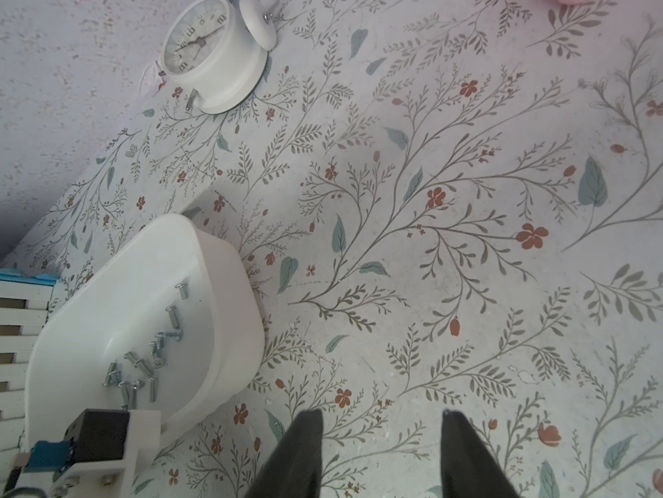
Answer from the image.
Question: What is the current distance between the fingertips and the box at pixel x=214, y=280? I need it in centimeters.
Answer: 21

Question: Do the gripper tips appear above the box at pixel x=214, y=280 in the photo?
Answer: no

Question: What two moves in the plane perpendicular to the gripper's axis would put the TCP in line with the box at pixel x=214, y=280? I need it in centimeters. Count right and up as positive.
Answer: (-13, -6)

